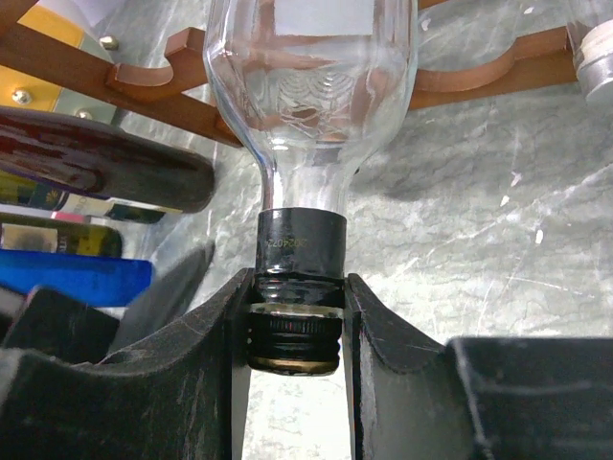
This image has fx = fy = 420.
Which is nearer in depth, the point at (51,184) or the point at (248,117)?
[A] the point at (248,117)
[B] the point at (51,184)
[A]

What's the distance to the point at (161,200) from the camera position?
[A] 93.0cm
[B] 43.9cm
[B]

What is the depth value of the point at (253,396)?
[A] 39.3cm
[B] 5.5cm
[C] 20.4cm
[D] 10.6cm
[A]

How far back from the lens is the point at (212,191)?
[A] 29.3cm
[B] 18.1cm
[C] 47.5cm
[C]

What distance is the point at (331,21) from the camera at?
[A] 17.3cm
[B] 25.0cm
[C] 11.9cm
[D] 36.1cm
[C]

Depth estimate for the point at (218,234), please.
[A] 73.8cm
[B] 45.9cm
[B]

